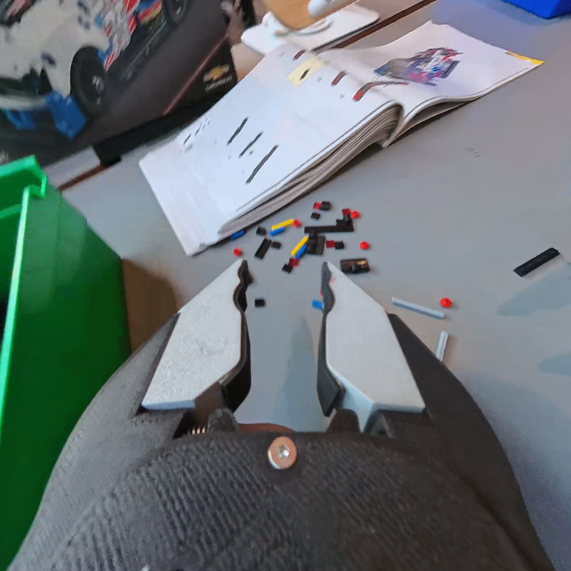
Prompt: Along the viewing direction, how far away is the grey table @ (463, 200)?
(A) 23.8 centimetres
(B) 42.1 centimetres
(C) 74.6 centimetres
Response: A

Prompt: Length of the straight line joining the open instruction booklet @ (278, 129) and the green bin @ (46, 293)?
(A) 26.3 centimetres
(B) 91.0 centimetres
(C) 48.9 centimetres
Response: A

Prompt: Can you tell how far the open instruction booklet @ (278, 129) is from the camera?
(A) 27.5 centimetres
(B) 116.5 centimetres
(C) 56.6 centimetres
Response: A

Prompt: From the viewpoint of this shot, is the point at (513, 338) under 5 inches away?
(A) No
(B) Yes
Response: A

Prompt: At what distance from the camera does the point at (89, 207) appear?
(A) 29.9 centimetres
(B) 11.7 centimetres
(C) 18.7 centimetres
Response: A

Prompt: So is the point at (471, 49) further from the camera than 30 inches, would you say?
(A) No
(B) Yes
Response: A

